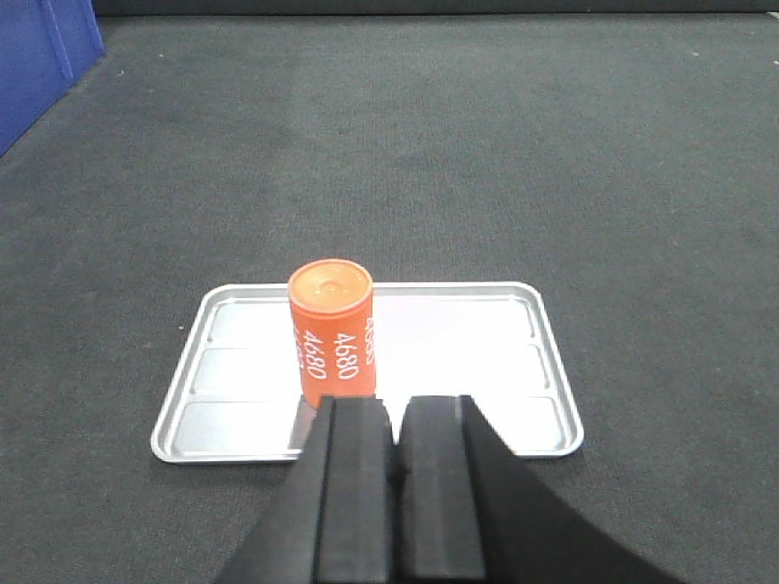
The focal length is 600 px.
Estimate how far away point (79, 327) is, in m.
0.408
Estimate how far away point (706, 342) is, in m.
0.396
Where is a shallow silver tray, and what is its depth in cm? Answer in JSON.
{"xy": [477, 340], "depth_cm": 39.7}
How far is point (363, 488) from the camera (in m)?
0.088
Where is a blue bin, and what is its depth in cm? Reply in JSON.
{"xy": [50, 37], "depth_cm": 67.1}
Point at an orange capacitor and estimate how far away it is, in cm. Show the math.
Pixel: (331, 291)
Edges: (294, 337), (373, 325)
Size in pixels = √((373 − 294)² + (337 − 325)²) = 80 px
Physical size ≈ 4.2 cm
Distance from the camera = focal length × physical size ÷ size in pixels = 600 × 4.2 ÷ 80 = 31.5 cm
